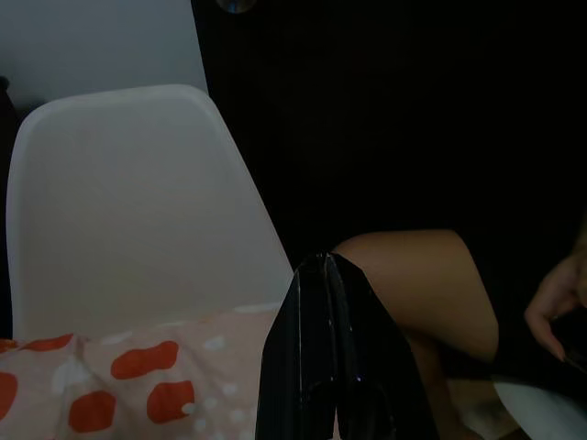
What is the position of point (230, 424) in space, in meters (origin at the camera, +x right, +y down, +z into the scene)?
(-0.059, 0.198, 0.349)

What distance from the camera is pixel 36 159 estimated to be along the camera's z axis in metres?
0.501

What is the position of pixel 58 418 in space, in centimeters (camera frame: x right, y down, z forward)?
(-23.6, 20.4, 37.2)

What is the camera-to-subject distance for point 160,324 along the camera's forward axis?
0.501m

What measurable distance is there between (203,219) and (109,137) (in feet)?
0.568

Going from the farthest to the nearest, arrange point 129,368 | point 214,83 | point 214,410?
1. point 214,83
2. point 129,368
3. point 214,410

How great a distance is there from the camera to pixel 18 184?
491 mm

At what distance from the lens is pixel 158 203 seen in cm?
51.1

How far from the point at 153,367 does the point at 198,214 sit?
0.197 meters

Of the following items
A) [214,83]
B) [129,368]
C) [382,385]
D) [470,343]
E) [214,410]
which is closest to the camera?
[382,385]

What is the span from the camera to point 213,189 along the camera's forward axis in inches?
20.05

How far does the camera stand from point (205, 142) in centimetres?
50.6

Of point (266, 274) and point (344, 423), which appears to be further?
point (266, 274)

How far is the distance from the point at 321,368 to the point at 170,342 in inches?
17.69

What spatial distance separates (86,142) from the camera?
1.685 feet

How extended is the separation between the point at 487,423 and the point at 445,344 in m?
0.457

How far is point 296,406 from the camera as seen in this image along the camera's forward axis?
6.3 centimetres

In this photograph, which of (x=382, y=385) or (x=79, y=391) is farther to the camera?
(x=79, y=391)

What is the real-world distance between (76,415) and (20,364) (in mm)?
128

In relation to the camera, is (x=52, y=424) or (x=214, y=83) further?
(x=214, y=83)

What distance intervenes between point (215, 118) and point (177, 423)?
0.361m

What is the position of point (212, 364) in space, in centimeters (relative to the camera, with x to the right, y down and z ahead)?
(-9.2, 16.8, 41.7)

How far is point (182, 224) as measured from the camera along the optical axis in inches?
20.09
